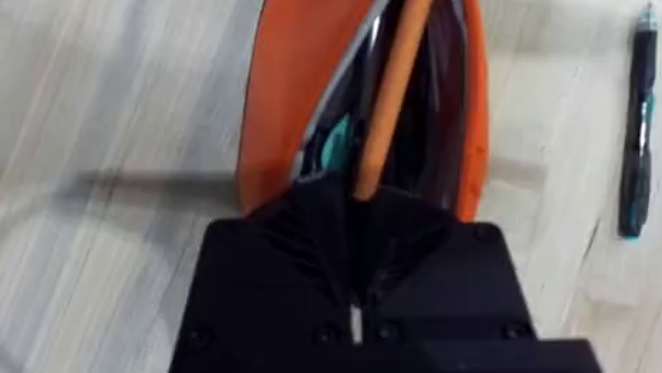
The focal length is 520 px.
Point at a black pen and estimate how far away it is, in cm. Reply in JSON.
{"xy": [637, 153], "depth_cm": 32.1}
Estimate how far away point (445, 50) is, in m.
0.208
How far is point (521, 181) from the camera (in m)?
0.310
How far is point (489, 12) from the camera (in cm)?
30.3
